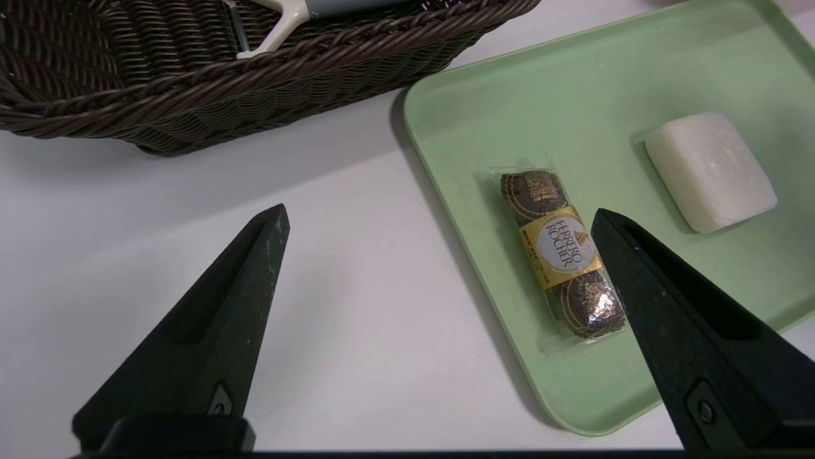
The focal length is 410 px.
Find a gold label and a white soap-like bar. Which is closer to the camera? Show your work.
Gold label: at (556, 240), depth ≈ 25.6 cm
White soap-like bar: at (714, 177), depth ≈ 29.1 cm
Comparison: 25.6 < 29.1
Closer to the camera: gold label
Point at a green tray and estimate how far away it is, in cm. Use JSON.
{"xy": [558, 106], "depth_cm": 33.0}
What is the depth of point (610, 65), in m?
0.351
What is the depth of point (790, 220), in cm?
32.0
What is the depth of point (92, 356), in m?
0.235
